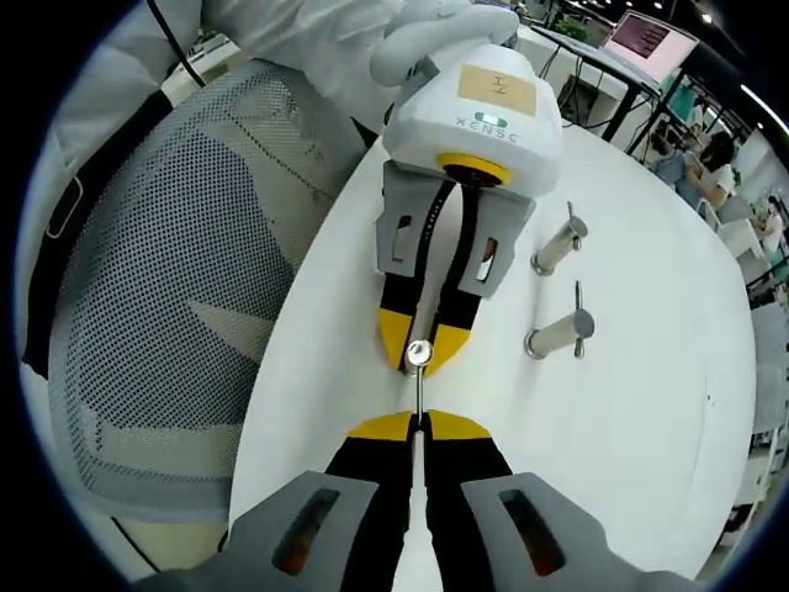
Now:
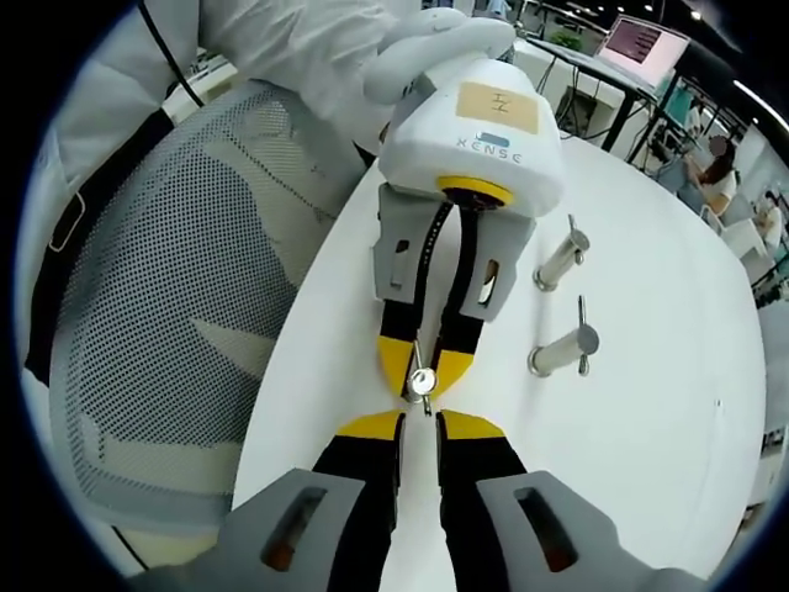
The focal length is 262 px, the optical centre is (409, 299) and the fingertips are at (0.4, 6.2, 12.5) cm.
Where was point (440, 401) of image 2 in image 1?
[434, 380]
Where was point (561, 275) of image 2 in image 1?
[559, 260]
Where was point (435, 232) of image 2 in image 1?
[437, 209]
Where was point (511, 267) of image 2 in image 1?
[509, 245]
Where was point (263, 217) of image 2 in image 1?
[260, 197]
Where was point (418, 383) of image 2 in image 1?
[414, 354]
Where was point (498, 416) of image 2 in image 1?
[490, 399]
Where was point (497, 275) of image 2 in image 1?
[495, 253]
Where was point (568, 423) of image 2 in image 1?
[562, 406]
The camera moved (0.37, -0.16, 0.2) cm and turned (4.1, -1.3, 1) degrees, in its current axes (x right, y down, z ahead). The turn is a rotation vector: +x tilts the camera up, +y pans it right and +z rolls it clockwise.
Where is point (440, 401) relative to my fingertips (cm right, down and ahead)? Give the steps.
In image 1: (434, 380)
Lens distortion: small
Without the rotation = (434, 380) rotated by (-4.1, 1.3, -1) degrees = (442, 401)
Shift in x = 442 - 440 = 2 px, too small to triangulate
Depth: about 17.3 cm
Right of the camera: about 2.2 cm
Down from the camera: about 7.2 cm
From the fingertips = (right, down, depth) - fingertips = (2.2, 7.2, 17.3) - (0.4, 6.2, 12.5) = (1.8, 1.0, 4.8) cm
Between the fingers? no
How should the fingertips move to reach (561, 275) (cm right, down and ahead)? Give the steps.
In image 1: (559, 260)
Lens distortion: too large to triangulate
Depth: about 19.3 cm
Right of the camera: about 12.7 cm
Down from the camera: about -2.0 cm
From the fingertips = (right, down, depth) - fingertips = (12.7, -2.0, 19.3) - (0.4, 6.2, 12.5) = (12.3, -8.2, 6.8) cm
Between the fingers? no
